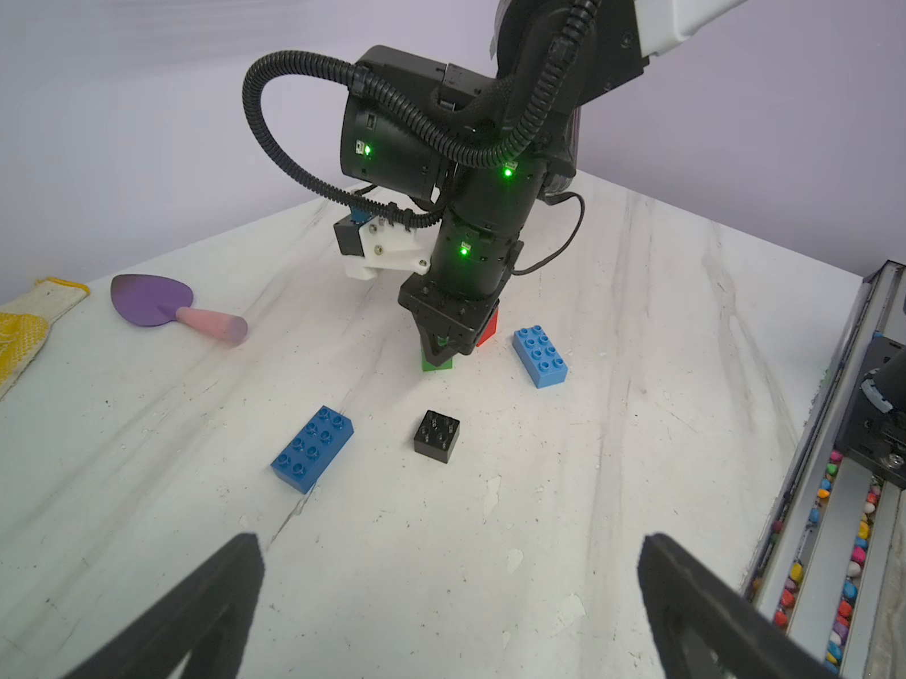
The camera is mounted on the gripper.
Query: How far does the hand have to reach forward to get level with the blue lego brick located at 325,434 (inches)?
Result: 7.9 in
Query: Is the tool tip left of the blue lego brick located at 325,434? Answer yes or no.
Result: no
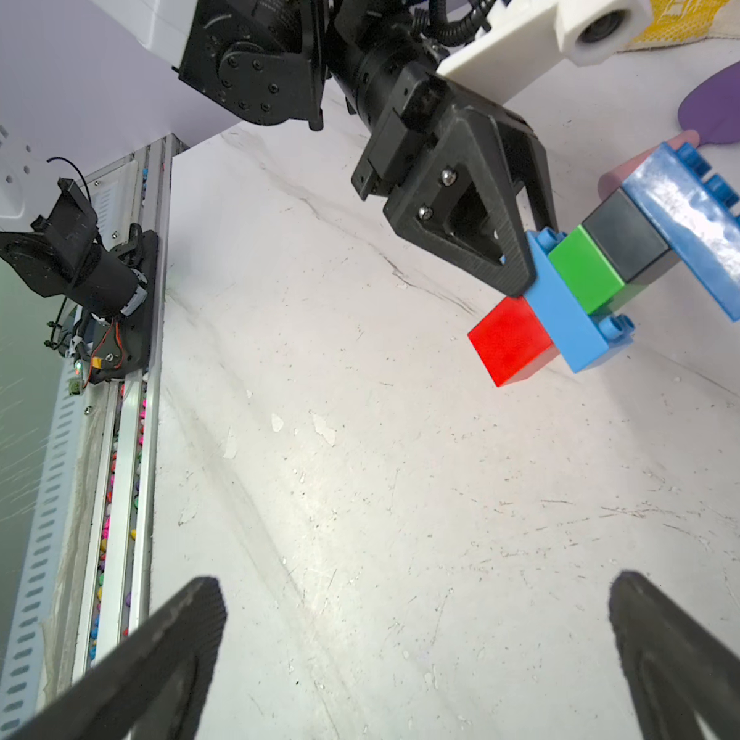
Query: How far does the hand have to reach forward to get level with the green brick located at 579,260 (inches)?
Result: 4.7 in
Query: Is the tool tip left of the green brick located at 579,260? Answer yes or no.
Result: yes
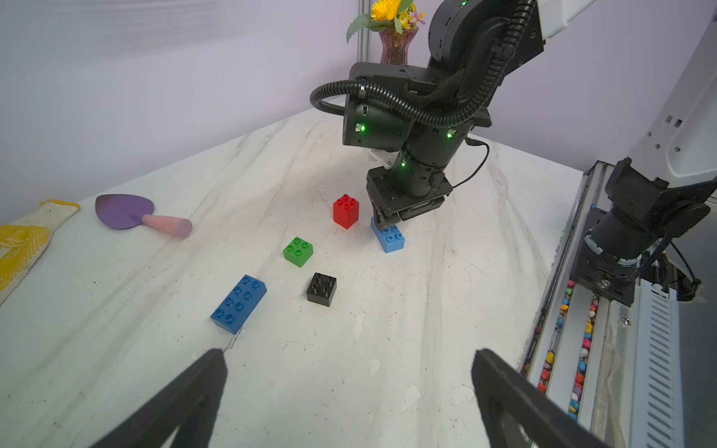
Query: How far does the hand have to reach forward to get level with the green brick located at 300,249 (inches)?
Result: 10.2 in
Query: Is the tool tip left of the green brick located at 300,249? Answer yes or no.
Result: no
